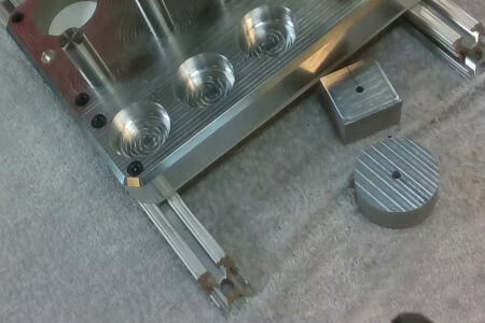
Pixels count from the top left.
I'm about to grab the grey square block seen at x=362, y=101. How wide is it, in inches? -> 1.7
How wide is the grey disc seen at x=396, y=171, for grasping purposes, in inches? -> 1.9
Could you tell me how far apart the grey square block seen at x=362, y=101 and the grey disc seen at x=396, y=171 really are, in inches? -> 2.1
